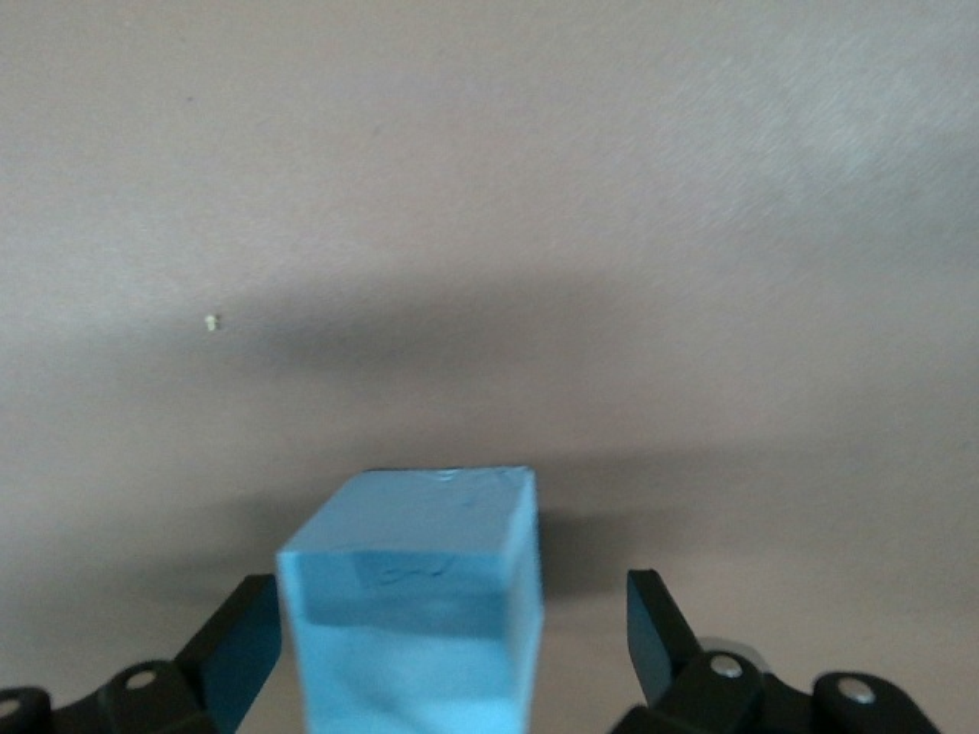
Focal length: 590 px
Where along the depth axis is the blue block near (410, 604), counting from the camera (centimeters)? Number only.
=> 13.7
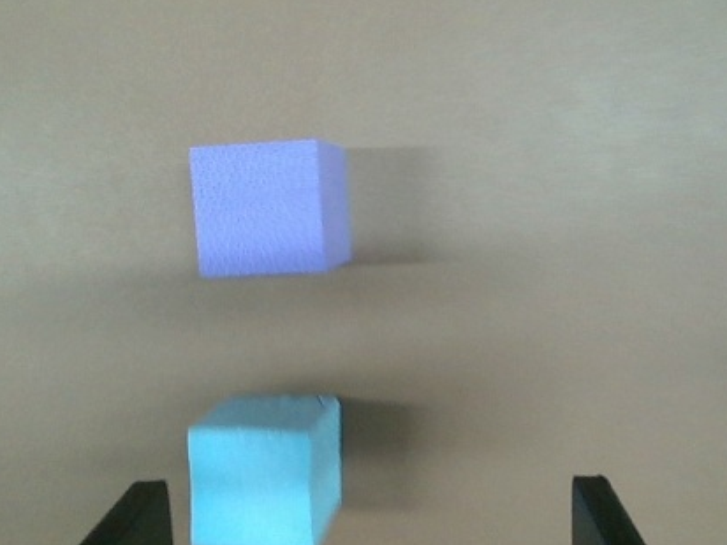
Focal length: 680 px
Where along the depth axis is the purple block near (268, 210), counting from the camera (centimeters)? Number only.
=> 30.7
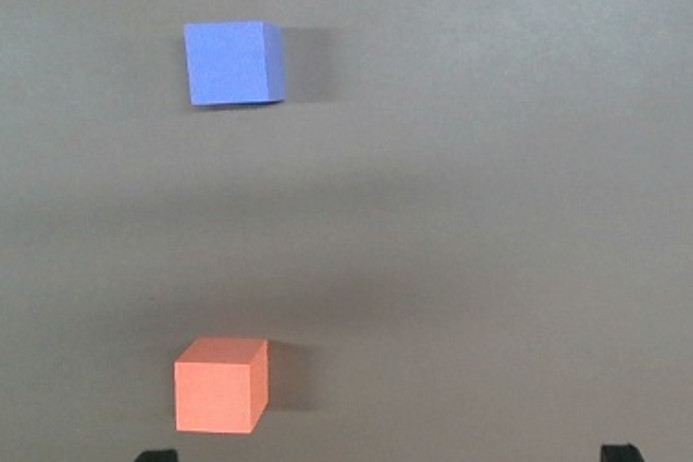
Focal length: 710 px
Where along the depth axis is the orange block near (221, 385), counting from the camera (centimeters)? Number only.
=> 57.3
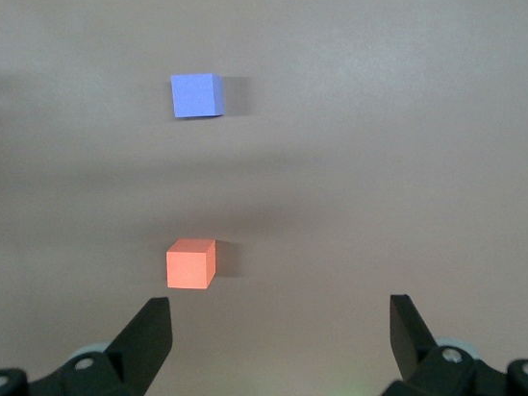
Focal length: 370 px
Where along the depth axis is the orange block near (191, 264), counting from the camera (centimeters)? Number only.
=> 57.2
